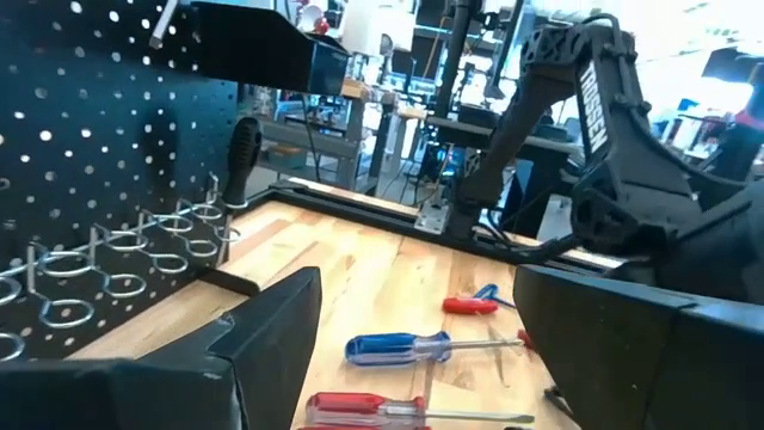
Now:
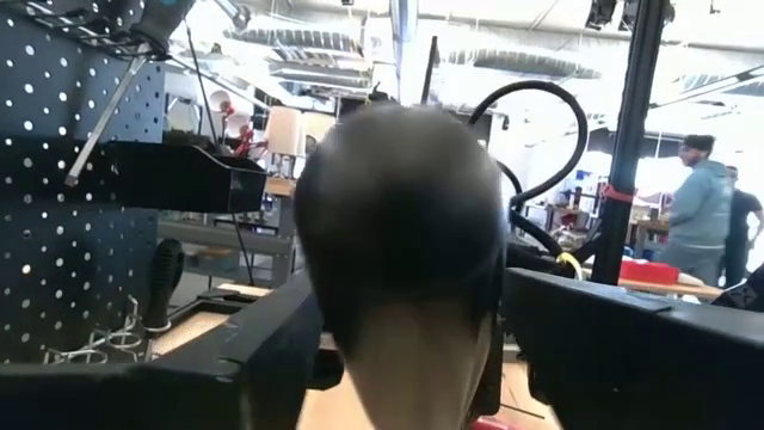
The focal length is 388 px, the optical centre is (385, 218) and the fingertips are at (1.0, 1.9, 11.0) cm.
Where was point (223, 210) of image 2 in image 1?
[302, 88]
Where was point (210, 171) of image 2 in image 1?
[292, 41]
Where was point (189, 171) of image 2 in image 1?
[270, 40]
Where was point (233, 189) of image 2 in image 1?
[314, 65]
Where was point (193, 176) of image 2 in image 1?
[275, 46]
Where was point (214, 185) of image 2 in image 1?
[295, 58]
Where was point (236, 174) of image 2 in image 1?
[319, 49]
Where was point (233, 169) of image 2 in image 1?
[316, 41]
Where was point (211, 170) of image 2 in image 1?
[293, 39]
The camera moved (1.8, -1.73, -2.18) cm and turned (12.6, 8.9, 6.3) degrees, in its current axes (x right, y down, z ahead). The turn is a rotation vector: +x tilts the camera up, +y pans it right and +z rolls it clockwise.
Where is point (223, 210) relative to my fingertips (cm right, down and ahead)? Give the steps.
In image 1: (302, 88)
Lens distortion: small
Without the rotation = (302, 88) rotated by (-12.6, -8.9, -6.3) degrees = (232, 187)
Shift in y = 187 − 210 = -23 px
Pixels from centre = 187 − 218 = -31 px
Depth = (focal length × move down − pixels from centre × move ahead) / shift = (388 × (-1.73) − (-31) × (-2.18)) / (-23) = (-671.24 − 67.58) / (-23) = -738.82 / (-23) = 32.1 cm
Right of the camera = (x − centre x) × depth / focal length = (223 − 385) × 32.1 / 388 = -13.4 cm
Down from the camera = (y − centre y) × depth / focal length = (210 − 218) × 32.1 / 388 = -0.7 cm
Offset = (right, down, depth) − fingertips = (-13.4, -0.7, 32.1) − (1.0, 1.9, 11.0) = (-14.4, -2.6, 21.1) cm
Between the fingers? no
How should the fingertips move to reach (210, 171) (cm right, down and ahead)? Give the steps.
In image 1: (292, 41)
Lens distortion: small
Without the rotation = (292, 41) rotated by (-12.6, -8.9, -6.3) degrees = (220, 144)
Shift in y = 144 − 171 = -27 px
Pixels from centre = 144 − 218 = -74 px
Depth = (focal length × move down − pixels from centre × move ahead) / shift = (388 × (-1.73) − (-74) × (-2.18)) / (-27) = (-671.24 − 161.32) / (-27) = -832.56 / (-27) = 30.8 cm
Right of the camera = (x − centre x) × depth / focal length = (210 − 385) × 30.8 / 388 = -13.9 cm
Down from the camera = (y − centre y) × depth / focal length = (171 − 218) × 30.8 / 388 = -3.7 cm
Offset = (right, down, depth) − fingertips = (-13.9, -3.7, 30.8) − (1.0, 1.9, 11.0) = (-14.9, -5.6, 19.8) cm
Between the fingers? no
